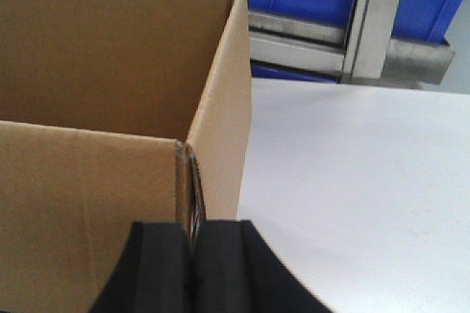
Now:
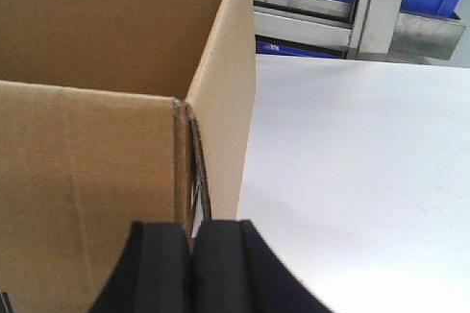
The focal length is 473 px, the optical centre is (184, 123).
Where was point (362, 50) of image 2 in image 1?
[355, 75]
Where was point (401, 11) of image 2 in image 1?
[392, 37]
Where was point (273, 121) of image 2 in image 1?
[269, 144]
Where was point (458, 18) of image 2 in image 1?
[448, 44]
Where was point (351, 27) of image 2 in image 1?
[344, 52]
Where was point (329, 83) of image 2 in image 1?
[323, 106]
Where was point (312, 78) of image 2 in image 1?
[307, 102]
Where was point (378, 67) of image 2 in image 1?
[370, 92]
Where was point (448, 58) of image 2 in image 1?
[438, 82]
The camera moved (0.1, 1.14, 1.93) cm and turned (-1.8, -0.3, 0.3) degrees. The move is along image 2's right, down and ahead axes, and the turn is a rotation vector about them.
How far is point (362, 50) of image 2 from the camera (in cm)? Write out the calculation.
Same point in image 1: (355, 75)
Lens distortion: small
Corrected for the turn = (355, 75) rotated by (1.8, 0.3, -0.3) degrees = (358, 59)
Disparity in y = 59 - 50 = 9 px, too small to triangulate
Depth by eye: about 78.7 cm
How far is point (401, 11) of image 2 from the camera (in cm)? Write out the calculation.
Same point in image 1: (392, 37)
Lens distortion: small
Corrected for the turn = (392, 37) rotated by (1.8, 0.3, -0.3) degrees = (396, 20)
Disparity in y = 20 - 11 = 9 px, too small to triangulate
Depth by eye: about 78.2 cm
